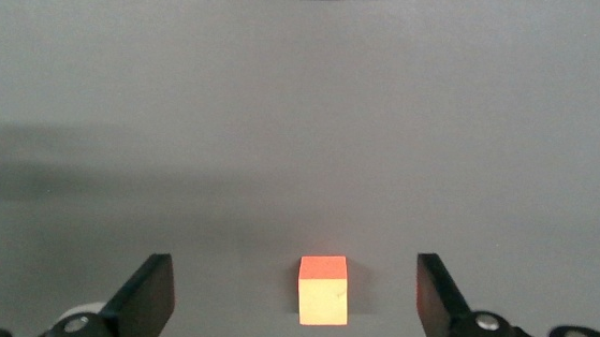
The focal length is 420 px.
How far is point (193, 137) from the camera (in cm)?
55.5
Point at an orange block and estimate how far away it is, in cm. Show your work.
Position in the image: (322, 273)
Edges: (323, 257), (323, 324)
Size in pixels = 324 - 257 = 67 px
Actual size ≈ 8.3 cm
Depth = focal length · actual size / size in pixels = 420 · 8.3 / 67 = 52.0 cm
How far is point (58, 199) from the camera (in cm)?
57.4
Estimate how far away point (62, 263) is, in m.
0.588
